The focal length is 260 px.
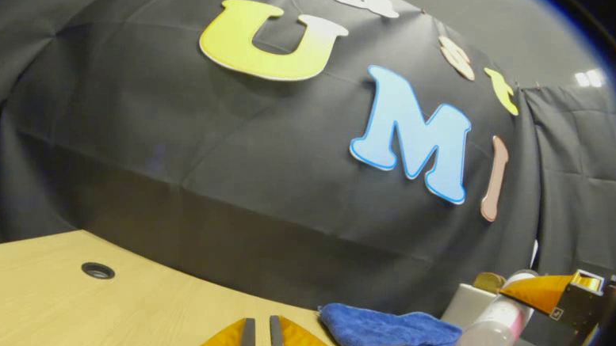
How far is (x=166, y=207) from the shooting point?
437mm

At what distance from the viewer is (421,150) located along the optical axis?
0.626m

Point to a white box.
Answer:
(469, 305)

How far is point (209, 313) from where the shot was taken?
1.005ft

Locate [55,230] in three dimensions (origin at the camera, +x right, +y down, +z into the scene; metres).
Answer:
(-0.558, 0.121, 0.339)

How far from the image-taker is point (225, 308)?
1.134 feet

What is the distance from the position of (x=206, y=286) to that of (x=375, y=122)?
563 mm

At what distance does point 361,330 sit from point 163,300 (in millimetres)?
340

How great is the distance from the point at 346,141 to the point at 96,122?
560 millimetres

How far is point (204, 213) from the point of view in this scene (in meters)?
0.458

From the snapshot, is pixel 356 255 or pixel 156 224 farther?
pixel 356 255

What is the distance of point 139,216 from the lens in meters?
0.419

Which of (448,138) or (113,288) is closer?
(113,288)

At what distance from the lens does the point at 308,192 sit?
524 mm

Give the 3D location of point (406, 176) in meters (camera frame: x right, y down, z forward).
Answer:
(0.245, 0.002, 0.598)

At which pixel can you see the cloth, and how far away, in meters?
(387, 328), 0.386 meters

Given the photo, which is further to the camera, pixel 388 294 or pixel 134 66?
pixel 388 294

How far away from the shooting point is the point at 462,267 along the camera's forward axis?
61.3 cm

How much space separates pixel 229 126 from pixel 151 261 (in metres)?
0.362
